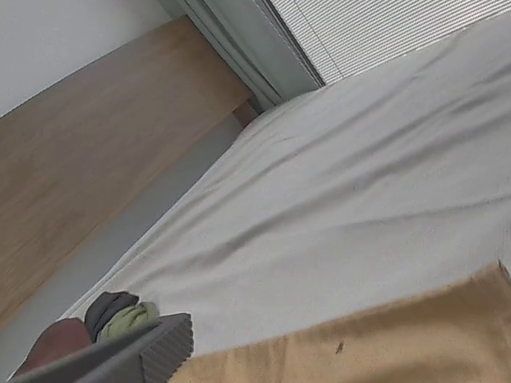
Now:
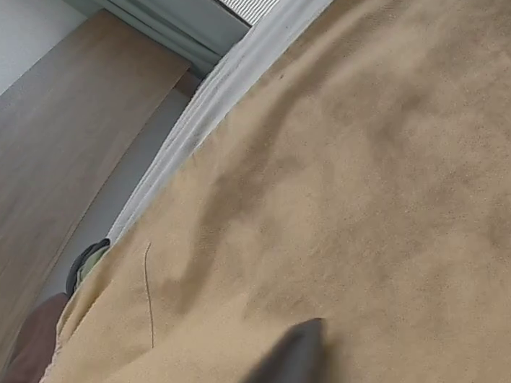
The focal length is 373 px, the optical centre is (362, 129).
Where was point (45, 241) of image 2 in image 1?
[70, 231]
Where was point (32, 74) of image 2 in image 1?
[101, 64]
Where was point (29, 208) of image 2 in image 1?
[64, 195]
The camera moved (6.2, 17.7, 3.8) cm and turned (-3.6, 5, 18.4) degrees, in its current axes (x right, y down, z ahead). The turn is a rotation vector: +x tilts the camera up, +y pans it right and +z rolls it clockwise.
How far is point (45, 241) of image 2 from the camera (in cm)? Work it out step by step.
In image 1: (70, 231)
Lens distortion: too large to triangulate
Estimated depth ≈ 70.6 cm
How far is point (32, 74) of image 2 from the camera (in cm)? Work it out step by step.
In image 1: (101, 64)
Lens distortion: too large to triangulate
Estimated depth ≈ 85.9 cm
